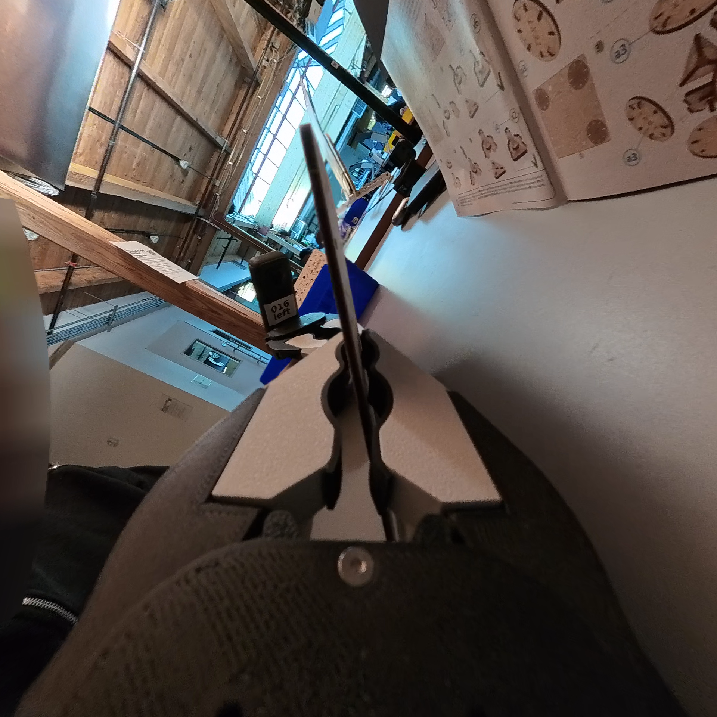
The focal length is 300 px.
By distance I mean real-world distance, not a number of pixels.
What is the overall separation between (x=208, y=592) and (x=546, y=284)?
7.59 inches

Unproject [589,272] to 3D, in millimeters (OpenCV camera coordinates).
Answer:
(112, -41, 145)

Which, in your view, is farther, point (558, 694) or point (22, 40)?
point (22, 40)

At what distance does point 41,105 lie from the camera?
1.775m

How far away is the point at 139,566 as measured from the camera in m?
0.053

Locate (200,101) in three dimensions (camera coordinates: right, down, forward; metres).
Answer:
(-2.298, -3.750, 4.381)

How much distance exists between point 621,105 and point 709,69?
0.030 m

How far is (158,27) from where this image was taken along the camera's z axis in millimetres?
3146

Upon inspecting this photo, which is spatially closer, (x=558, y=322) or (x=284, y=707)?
(x=284, y=707)

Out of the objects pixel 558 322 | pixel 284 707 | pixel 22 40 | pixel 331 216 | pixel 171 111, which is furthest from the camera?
pixel 171 111

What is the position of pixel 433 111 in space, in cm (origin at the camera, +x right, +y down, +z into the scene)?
(6.7, -22.1, 26.9)

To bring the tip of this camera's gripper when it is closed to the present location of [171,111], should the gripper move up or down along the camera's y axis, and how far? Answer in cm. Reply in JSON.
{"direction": "up", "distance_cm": 327.1}

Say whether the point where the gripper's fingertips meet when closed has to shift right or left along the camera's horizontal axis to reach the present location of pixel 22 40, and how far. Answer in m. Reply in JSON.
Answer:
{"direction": "left", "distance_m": 1.825}

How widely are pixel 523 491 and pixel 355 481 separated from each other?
0.205 m

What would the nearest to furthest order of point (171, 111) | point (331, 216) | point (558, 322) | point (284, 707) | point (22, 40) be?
1. point (284, 707)
2. point (331, 216)
3. point (558, 322)
4. point (22, 40)
5. point (171, 111)

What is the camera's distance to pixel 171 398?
13.436ft

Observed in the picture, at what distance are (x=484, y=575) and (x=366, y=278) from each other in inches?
20.53

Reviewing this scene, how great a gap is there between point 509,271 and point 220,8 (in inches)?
225.31

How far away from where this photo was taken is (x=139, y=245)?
6.565ft

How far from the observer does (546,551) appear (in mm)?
56

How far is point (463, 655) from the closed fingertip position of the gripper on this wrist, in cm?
12.5

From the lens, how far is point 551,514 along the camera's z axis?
6.2 centimetres

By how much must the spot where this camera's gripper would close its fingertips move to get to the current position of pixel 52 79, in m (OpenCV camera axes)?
(-1.775, -1.603, 1.590)

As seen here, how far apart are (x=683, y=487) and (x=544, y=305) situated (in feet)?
0.336

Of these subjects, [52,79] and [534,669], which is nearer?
[534,669]

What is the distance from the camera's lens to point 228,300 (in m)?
2.092

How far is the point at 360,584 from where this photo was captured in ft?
0.166
